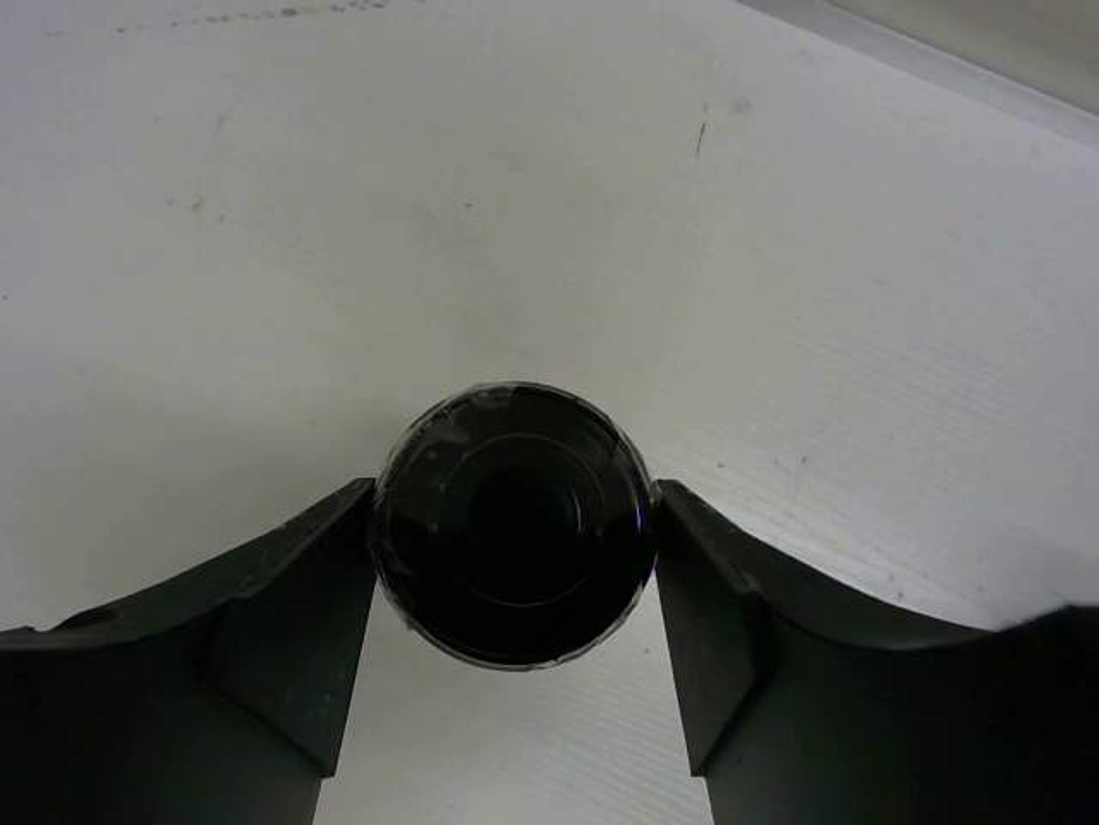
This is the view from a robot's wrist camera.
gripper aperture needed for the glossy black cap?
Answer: ~0.055m
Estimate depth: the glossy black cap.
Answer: ~0.131m
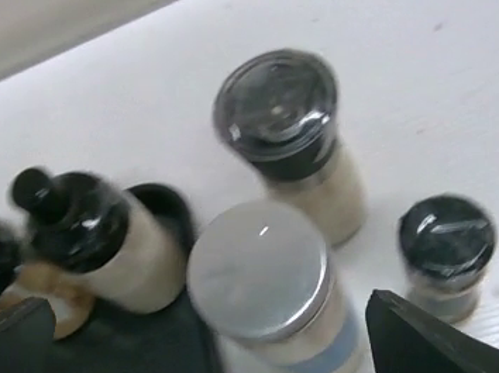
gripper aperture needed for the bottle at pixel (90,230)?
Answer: ~0.056m
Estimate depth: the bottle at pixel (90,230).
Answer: ~0.303m
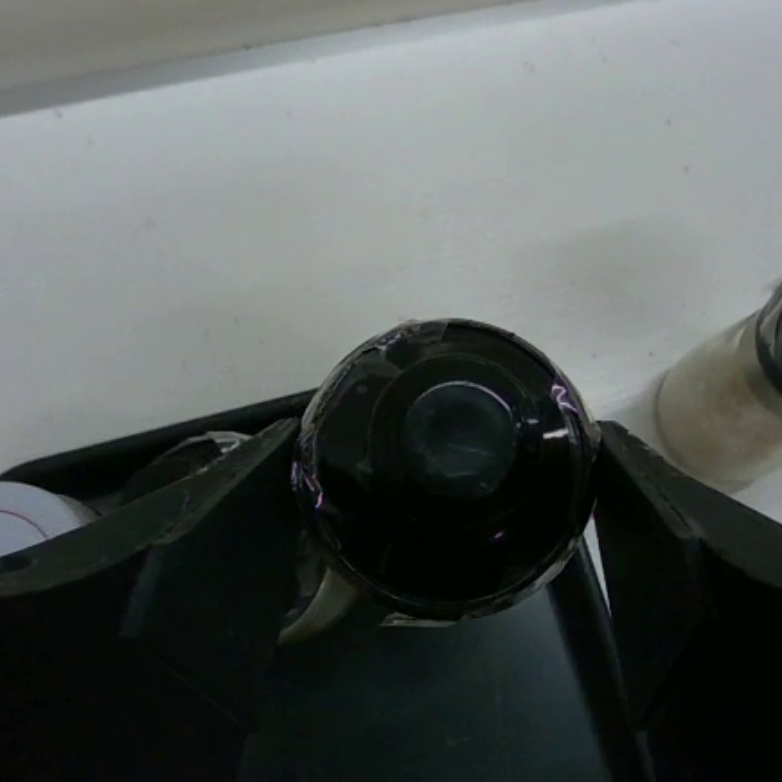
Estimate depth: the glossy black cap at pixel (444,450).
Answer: ~0.125m
